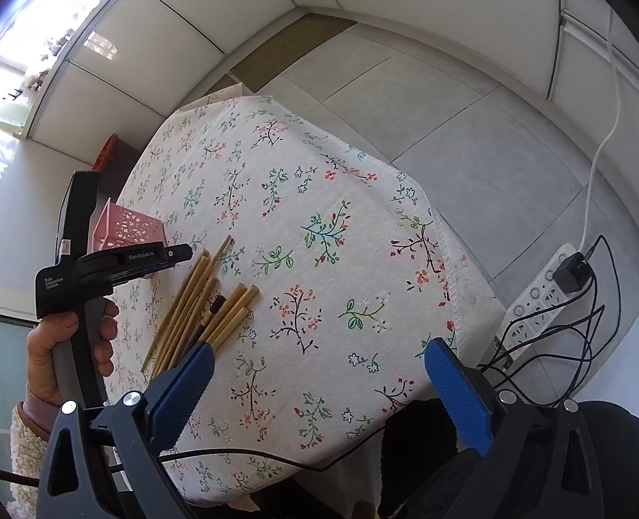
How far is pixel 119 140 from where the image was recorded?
29.74 inches

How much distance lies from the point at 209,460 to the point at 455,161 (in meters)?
0.623

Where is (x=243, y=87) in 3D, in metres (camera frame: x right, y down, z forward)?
(-0.176, -0.403, 0.495)

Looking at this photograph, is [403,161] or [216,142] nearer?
[216,142]

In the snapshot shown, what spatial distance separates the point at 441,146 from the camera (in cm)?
45.3

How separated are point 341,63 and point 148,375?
901 mm

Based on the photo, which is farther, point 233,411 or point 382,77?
point 382,77

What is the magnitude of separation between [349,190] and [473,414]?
189 mm

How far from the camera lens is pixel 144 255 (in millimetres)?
182

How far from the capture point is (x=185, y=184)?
347 mm

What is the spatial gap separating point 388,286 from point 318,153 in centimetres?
15.0

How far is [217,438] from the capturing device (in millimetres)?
223

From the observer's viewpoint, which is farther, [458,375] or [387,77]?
[387,77]

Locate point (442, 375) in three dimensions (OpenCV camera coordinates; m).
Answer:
(0.051, 0.047, 0.091)

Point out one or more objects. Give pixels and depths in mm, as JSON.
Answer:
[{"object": "power strip", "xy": [537, 304], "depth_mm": 294}]

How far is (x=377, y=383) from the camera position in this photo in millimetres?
171

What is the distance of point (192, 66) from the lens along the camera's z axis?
822 millimetres

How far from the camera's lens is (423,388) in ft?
0.517
